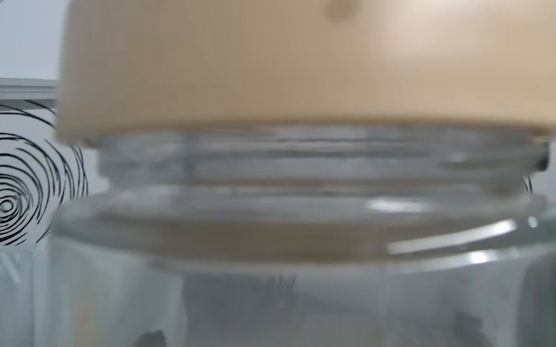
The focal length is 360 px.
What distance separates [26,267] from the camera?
0.361m

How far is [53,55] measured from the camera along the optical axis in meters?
0.653

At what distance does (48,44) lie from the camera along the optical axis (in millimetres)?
640

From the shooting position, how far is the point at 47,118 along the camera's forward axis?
0.664 meters

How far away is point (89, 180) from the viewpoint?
2.487 feet

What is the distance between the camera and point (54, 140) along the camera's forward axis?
683 mm

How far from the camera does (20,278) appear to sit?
1.178 ft
